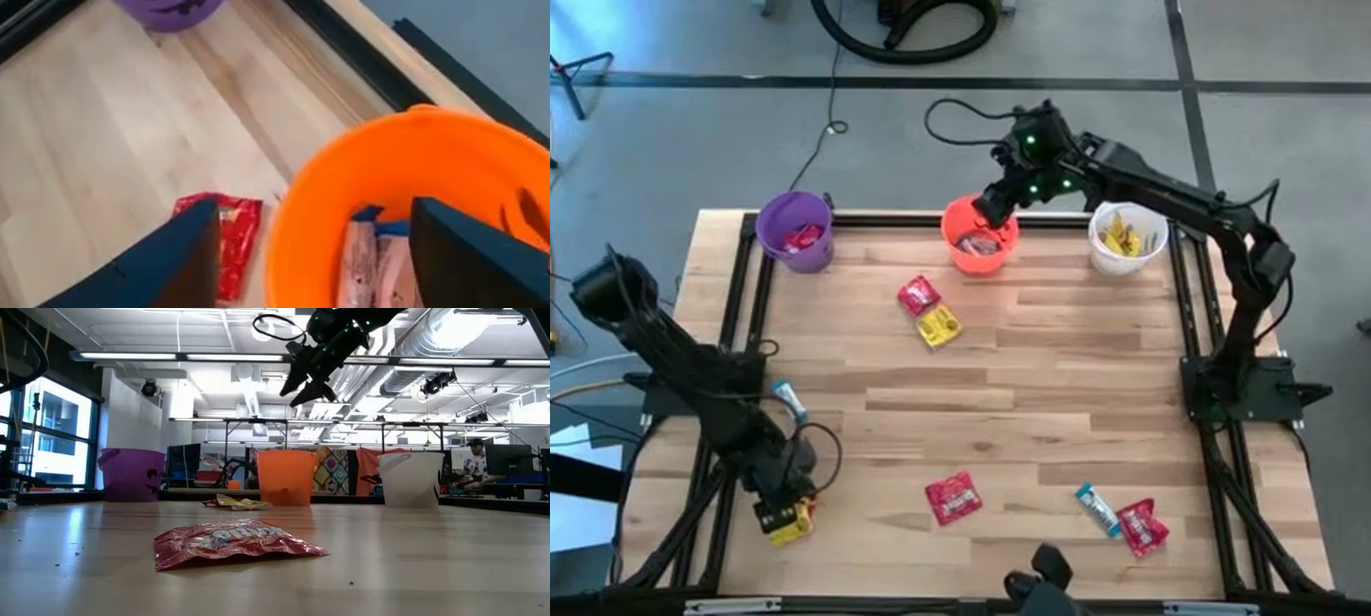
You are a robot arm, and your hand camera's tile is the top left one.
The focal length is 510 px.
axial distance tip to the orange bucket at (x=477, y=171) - 15 centimeters
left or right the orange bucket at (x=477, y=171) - Right
